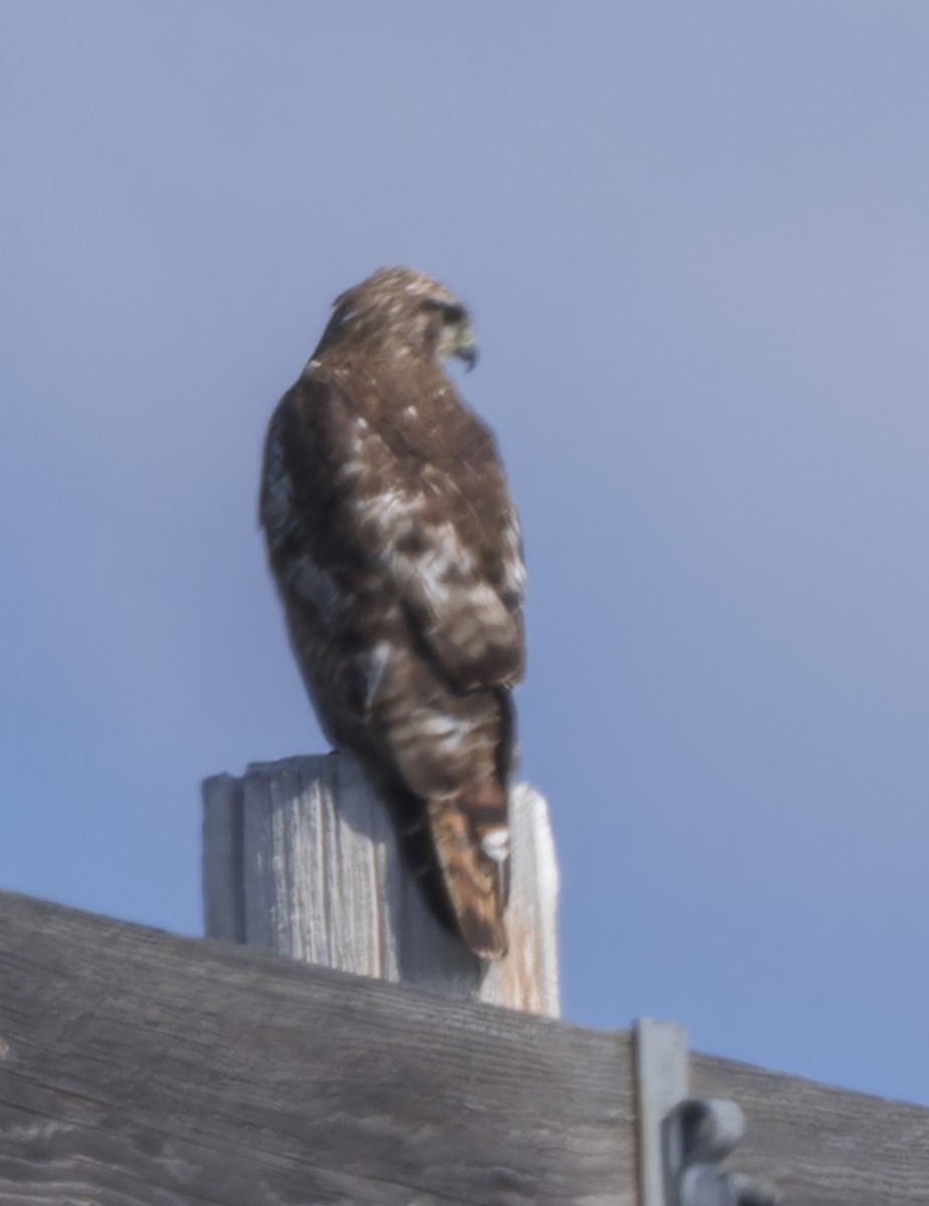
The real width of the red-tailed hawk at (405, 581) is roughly 0.17 metres.
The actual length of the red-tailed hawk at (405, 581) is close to 0.47 metres.
